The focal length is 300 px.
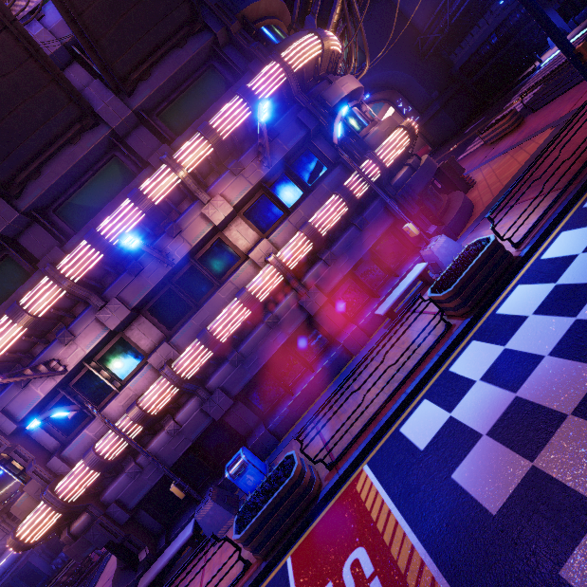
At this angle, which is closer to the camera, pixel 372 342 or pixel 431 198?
pixel 372 342

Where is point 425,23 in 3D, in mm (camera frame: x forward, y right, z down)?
(34422, 15033, -30811)

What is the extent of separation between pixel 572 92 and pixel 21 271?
24472mm

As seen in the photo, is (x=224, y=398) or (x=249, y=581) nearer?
(x=249, y=581)

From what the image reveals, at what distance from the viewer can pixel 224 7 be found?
1066cm

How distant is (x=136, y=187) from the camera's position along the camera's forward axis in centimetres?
974

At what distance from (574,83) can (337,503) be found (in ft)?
73.2

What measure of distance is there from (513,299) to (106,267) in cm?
1176

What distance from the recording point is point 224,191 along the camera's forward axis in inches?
429

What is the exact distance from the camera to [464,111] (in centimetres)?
3564

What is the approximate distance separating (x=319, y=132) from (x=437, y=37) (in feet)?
110

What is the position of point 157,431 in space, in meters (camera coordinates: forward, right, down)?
(10.66, -4.75, 4.82)

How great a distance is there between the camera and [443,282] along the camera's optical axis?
27.6ft

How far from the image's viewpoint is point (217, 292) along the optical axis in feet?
35.5

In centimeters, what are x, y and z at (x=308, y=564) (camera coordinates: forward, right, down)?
(618, 31, 550)

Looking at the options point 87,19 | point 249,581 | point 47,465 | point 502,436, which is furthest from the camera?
point 47,465

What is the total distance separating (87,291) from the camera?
986 centimetres

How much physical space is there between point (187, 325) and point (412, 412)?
25.0 ft

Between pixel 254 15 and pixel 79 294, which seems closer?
pixel 79 294

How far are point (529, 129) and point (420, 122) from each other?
27.3m

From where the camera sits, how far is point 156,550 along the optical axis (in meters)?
10.4

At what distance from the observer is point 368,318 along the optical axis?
11593mm

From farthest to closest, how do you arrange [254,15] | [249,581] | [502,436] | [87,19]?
1. [254,15]
2. [87,19]
3. [249,581]
4. [502,436]
